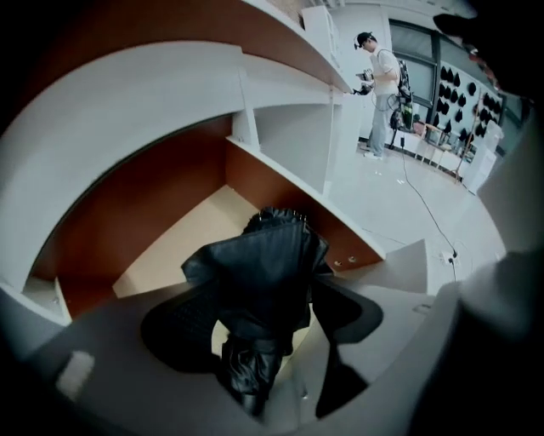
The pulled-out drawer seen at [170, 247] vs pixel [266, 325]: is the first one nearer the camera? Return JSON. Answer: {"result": false}
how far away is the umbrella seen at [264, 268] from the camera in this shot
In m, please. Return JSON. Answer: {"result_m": 0.096}
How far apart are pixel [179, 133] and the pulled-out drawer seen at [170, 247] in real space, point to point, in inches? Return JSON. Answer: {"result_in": 6.1}
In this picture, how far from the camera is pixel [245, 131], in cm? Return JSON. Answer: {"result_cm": 14.9}
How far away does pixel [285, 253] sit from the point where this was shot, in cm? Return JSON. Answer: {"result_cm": 9.7}
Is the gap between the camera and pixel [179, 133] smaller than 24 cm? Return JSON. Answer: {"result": true}
